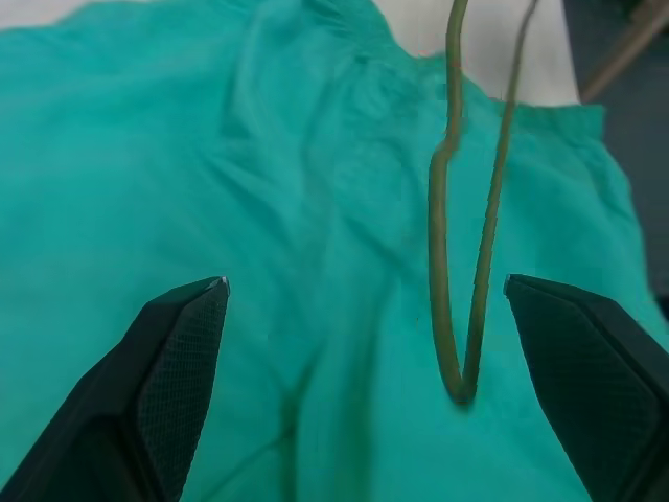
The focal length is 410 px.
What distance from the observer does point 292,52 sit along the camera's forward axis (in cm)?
25.3

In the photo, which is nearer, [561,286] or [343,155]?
[561,286]

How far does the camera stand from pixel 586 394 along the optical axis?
0.235 ft

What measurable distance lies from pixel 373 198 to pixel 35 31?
7.82 inches

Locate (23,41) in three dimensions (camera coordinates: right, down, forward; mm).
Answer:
(-160, -109, 208)

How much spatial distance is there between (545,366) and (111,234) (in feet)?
0.529

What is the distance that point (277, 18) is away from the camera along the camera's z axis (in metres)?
0.260

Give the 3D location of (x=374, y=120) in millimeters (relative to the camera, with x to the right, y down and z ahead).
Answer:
(23, -77, 241)

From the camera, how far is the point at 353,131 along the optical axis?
0.233 meters

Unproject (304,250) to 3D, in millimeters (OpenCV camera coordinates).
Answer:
(-14, -1, 180)

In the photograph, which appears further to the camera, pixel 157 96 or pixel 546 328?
pixel 157 96

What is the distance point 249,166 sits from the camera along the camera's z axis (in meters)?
0.199

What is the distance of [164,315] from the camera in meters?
0.074

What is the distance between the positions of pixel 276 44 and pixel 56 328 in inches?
7.84

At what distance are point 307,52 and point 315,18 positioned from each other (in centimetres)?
3.3

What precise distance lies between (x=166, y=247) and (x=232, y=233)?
2.7 centimetres

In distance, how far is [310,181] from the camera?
0.203m

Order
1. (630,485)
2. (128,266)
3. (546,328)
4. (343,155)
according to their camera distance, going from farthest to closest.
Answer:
(343,155) → (128,266) → (546,328) → (630,485)

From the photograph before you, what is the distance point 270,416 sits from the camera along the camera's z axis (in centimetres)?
14.4

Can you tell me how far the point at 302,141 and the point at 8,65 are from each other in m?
0.147

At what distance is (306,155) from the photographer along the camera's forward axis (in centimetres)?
21.3

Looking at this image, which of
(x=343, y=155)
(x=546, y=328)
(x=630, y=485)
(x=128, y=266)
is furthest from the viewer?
(x=343, y=155)
